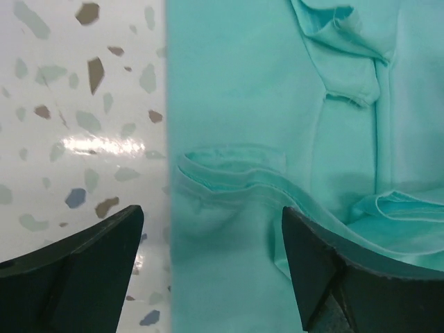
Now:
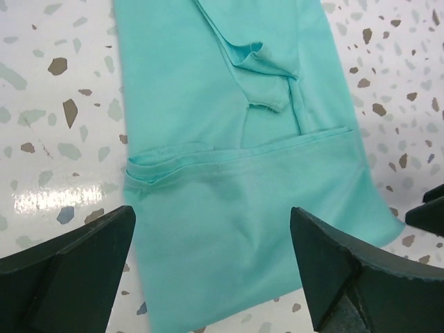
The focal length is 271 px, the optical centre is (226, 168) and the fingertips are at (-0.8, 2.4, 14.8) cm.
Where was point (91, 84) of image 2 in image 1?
[124, 42]
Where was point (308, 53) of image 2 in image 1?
[408, 26]
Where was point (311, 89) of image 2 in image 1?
[403, 79]
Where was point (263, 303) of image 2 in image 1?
out of view
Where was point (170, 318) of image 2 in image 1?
out of view
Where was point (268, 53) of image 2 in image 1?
[358, 23]
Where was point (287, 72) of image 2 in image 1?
[377, 53]
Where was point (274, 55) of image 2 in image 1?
[365, 26]
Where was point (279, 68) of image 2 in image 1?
[367, 46]
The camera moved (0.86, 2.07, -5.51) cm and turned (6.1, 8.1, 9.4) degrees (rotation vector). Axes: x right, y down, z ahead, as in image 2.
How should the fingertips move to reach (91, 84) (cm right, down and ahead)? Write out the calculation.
Same point in image 1: (124, 42)
Lens distortion: small
Corrected for the turn = (124, 42) rotated by (-6.1, -8.1, -9.4) degrees = (65, 90)
Disparity in x = 65 − 91 = -26 px
Pixels from centre = 65 − 226 = -161 px
Depth = (focal length × move right − pixels from centre × move ahead) ÷ disparity = (271 × 0.86 − (-161) × (-5.51)) ÷ (-26) = (233.06 − 887.11) ÷ (-26) = -654.05 ÷ (-26) = 25.2 cm
Right of the camera ≈ -12.7 cm
Down from the camera ≈ -7.9 cm
Offset = (right, down, depth) − fingertips = (-12.7, -7.9, 25.2) − (-0.8, 2.4, 14.8) = (-11.9, -10.3, 10.4) cm
If I closed now, would that point be between the fingertips? no
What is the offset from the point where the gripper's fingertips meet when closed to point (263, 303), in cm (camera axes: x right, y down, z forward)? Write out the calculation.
Same point in image 1: out of view, so can't triangulate
Estimated depth ≈ 25.8 cm
Right of the camera = (x − centre x) × depth ÷ focal length = (263 − 226) × 25.8 ÷ 271 = 3.5 cm
Down from the camera = (y − centre y) × depth ÷ focal length = (303 − 168) × 25.8 ÷ 271 = 12.9 cm
Offset = (right, down, depth) − fingertips = (3.5, 12.9, 25.8) − (-0.8, 2.4, 14.8) = (4.3, 10.5, 11.0) cm
If I closed now, would that point be between the fingertips? no
